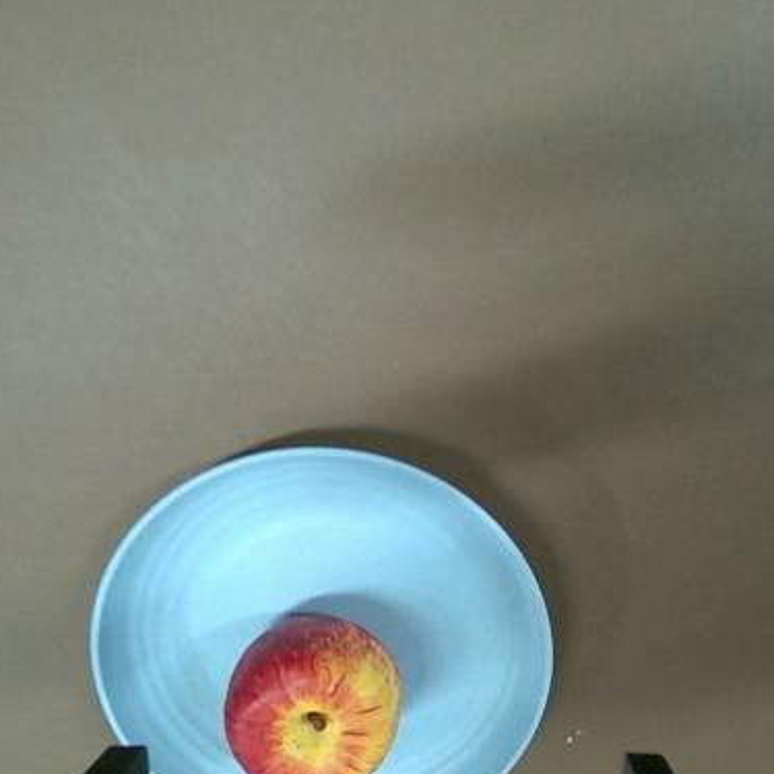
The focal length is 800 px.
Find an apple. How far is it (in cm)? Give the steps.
Position in the image: (314, 694)
Endpoints: (228, 696), (396, 717)
Size in pixels = sqrt((396 - 228)^2 + (717 - 696)^2) = 169 px
Real size ≈ 6.6 cm
Depth = focal length * real size / size in pixels = 800 * 6.6 / 169 = 31.2 cm
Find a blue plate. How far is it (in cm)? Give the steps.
Position in the image: (356, 535)
Endpoints: (93, 648), (552, 648)
Size in pixels = 552 - 93 = 459 px
Real size ≈ 19.8 cm
Depth = focal length * real size / size in pixels = 800 * 19.8 / 459 = 34.5 cm
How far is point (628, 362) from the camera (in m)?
0.331
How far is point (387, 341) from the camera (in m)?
0.326
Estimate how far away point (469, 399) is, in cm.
33.4
